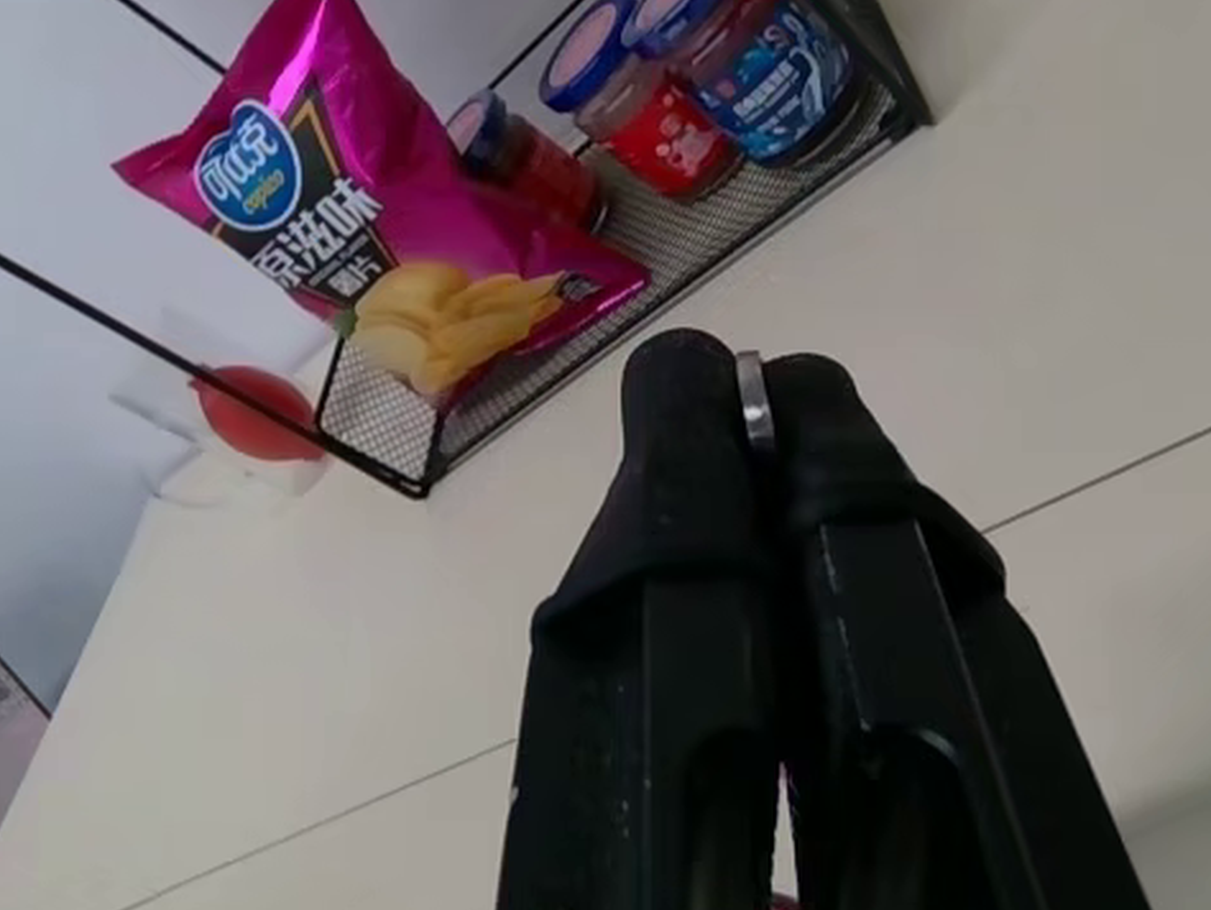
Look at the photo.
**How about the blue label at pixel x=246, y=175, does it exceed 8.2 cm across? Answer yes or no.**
No

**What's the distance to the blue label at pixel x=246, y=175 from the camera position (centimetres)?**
41.0

